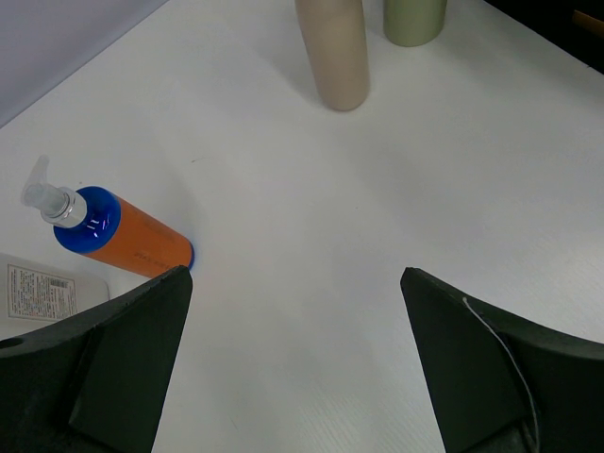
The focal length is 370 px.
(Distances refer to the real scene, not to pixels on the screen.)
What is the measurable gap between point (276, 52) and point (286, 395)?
409 mm

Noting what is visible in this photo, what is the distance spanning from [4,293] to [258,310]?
211 mm

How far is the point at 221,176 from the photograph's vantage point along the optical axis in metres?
0.432

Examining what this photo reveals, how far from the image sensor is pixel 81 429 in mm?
76

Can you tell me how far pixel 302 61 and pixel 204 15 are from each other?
18.6cm

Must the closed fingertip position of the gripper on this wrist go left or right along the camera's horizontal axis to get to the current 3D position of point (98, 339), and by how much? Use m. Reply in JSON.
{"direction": "left", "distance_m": 0.044}

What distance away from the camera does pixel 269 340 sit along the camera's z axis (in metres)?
0.359

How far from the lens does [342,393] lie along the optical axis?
0.330m

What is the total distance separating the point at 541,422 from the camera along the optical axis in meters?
0.066

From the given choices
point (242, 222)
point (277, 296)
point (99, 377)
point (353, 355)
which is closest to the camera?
point (99, 377)

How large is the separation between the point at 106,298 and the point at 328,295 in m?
0.247

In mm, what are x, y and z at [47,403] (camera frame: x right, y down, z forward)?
(-46, 31, 66)

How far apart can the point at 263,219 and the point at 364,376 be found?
188 mm

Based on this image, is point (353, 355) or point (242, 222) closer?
point (353, 355)

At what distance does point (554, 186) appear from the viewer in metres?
0.346

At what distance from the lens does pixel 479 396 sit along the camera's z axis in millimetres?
88

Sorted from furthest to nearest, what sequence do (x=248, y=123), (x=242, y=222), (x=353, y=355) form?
(x=248, y=123)
(x=242, y=222)
(x=353, y=355)

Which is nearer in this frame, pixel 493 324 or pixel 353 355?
pixel 493 324

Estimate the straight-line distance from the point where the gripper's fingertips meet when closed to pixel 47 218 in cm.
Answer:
21.7

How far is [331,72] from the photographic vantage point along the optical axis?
36.7cm

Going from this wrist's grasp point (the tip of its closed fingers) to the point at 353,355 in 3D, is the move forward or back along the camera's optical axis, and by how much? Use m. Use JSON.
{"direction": "forward", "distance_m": 0.189}

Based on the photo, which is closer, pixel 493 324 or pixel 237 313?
pixel 493 324

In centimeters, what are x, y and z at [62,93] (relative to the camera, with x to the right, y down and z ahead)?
(-35.7, -20.2, 54.0)

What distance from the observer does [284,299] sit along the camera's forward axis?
0.369 meters

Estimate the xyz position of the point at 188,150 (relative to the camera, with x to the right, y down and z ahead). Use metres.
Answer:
(-0.143, -0.098, 0.455)

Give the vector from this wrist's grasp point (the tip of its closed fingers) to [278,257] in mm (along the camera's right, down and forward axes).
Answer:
(-24, 9, 235)

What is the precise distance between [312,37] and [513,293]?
0.964 ft
